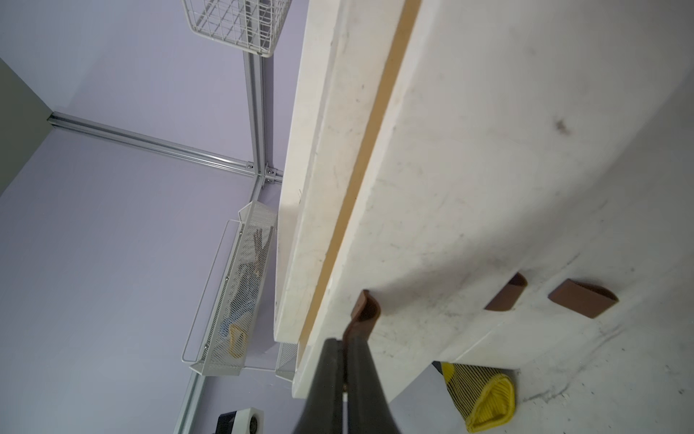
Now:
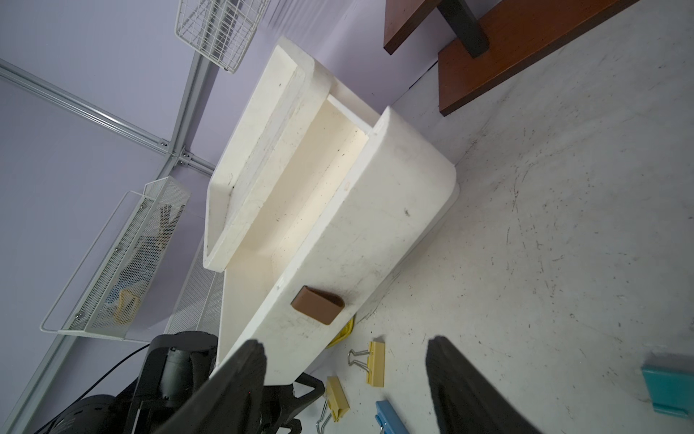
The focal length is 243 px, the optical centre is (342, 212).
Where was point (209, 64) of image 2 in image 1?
[261, 60]
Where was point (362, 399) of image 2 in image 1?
out of view
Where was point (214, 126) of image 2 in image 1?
[286, 133]
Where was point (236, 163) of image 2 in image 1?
[300, 177]
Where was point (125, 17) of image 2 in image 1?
[180, 48]
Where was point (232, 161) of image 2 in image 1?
[295, 175]
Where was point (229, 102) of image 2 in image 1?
[293, 102]
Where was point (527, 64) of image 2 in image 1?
out of view
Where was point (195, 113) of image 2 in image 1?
[266, 125]
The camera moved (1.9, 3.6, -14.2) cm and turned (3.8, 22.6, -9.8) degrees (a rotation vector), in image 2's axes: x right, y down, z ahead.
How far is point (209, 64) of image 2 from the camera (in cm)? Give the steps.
In image 1: (261, 60)
Lens distortion: small, but non-square pixels can throw off triangulation
Depth ≈ 52.0 cm
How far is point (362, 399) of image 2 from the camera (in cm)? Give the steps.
In image 1: out of view, so can't triangulate
Depth ≈ 35.7 cm
